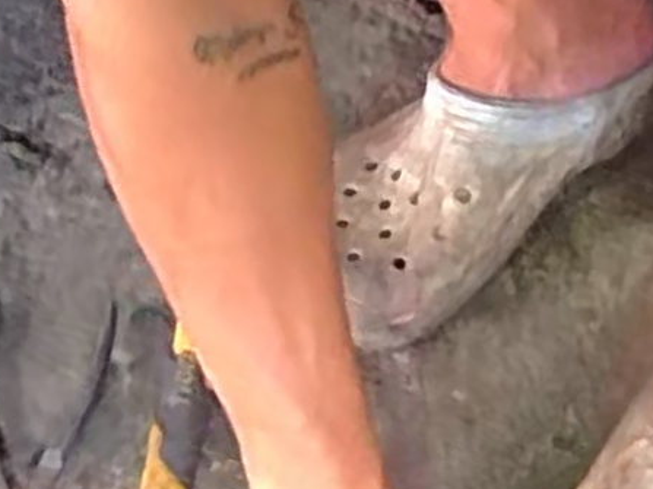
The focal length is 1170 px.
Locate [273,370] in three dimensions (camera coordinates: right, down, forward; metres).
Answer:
(-0.020, 0.048, 0.451)

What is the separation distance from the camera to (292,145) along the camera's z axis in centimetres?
42.9

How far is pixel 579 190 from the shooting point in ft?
2.177

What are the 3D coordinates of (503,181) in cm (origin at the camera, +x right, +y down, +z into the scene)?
(9.2, -3.2, 60.4)

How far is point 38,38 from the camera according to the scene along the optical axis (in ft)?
2.539

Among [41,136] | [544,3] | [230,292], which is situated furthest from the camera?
[41,136]

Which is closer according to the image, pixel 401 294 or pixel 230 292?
pixel 230 292

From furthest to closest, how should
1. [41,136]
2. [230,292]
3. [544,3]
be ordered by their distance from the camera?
[41,136], [544,3], [230,292]

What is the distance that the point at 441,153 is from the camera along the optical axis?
0.599 metres

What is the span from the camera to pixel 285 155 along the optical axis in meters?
0.427

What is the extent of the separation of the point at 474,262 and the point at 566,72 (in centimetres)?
10.8

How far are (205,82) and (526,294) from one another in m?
0.289

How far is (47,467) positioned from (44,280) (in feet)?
0.378

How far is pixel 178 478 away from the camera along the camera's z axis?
1.865ft

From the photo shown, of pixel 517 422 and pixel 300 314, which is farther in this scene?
pixel 517 422

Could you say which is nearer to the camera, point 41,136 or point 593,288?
point 593,288

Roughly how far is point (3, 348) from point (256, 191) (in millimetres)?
274

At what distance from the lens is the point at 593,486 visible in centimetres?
48.8

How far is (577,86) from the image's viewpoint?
599mm

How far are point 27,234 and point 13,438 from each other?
0.427 feet

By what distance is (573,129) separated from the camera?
0.610 metres

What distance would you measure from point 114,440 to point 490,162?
9.48 inches

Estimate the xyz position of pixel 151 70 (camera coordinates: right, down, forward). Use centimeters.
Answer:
(-5.7, -5.7, 39.0)
